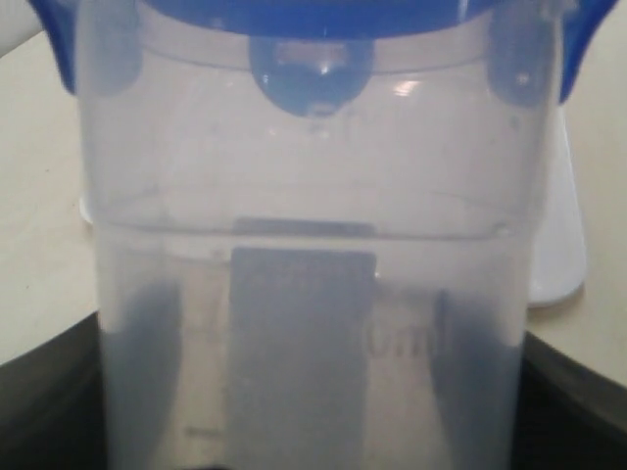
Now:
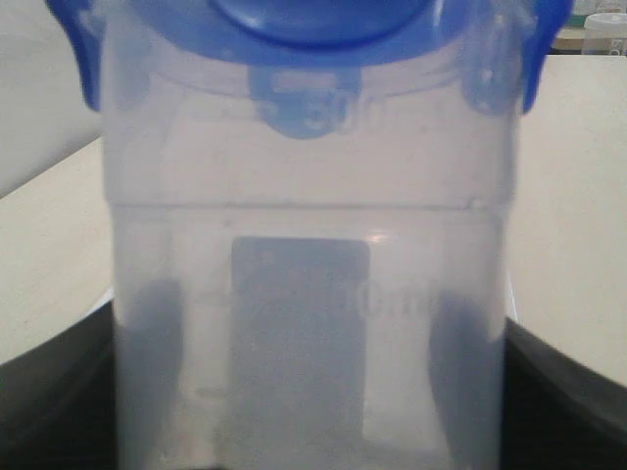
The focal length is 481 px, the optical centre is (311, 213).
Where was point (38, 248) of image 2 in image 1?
[51, 101]
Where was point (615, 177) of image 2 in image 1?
out of view
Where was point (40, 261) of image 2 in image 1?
[54, 114]
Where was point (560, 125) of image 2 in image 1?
out of view
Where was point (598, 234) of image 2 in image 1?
out of view
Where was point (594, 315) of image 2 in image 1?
out of view
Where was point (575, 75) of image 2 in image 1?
out of view
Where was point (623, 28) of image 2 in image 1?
out of view
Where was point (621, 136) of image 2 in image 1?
out of view
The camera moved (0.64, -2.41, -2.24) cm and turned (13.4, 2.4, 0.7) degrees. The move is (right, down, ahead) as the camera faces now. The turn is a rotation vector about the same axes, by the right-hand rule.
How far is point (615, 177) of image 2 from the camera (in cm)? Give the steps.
In image 1: out of view, so can't triangulate
Estimated depth: about 43.6 cm
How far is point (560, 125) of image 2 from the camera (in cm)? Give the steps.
In image 1: out of view, so can't triangulate
Estimated depth: about 54.2 cm
